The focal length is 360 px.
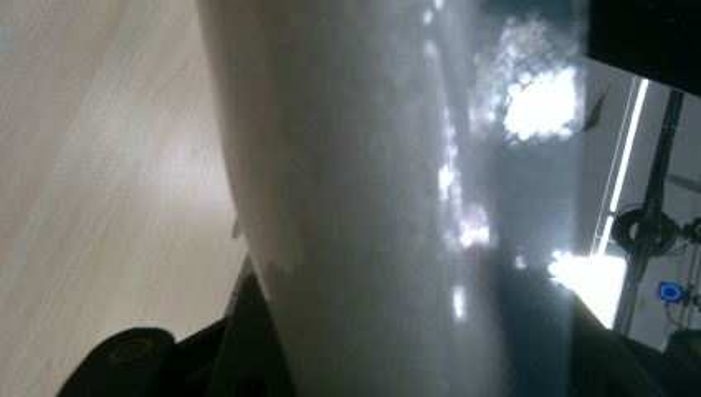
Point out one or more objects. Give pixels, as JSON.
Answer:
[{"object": "bag", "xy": [372, 205]}]

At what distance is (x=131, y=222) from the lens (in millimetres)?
288

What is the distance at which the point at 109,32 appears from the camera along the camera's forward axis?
0.688 ft

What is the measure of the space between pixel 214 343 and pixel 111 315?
297 mm

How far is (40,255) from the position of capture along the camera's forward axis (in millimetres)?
211

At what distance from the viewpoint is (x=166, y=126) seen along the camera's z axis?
0.964 feet

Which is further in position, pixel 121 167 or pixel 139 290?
pixel 139 290

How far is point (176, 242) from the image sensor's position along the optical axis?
0.373 m

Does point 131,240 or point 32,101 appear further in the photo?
point 131,240

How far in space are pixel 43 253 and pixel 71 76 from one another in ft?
0.347

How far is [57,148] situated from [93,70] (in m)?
0.049

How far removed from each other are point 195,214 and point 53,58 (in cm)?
23.6

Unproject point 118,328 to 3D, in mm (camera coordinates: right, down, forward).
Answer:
(-206, 115, 317)

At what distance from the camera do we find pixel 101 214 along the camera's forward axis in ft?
0.823

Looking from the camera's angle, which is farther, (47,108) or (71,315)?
(71,315)

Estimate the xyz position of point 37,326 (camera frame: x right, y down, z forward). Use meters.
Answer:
(-0.197, 0.081, 0.225)

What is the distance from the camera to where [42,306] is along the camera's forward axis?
8.83 inches

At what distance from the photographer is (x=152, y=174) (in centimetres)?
29.5
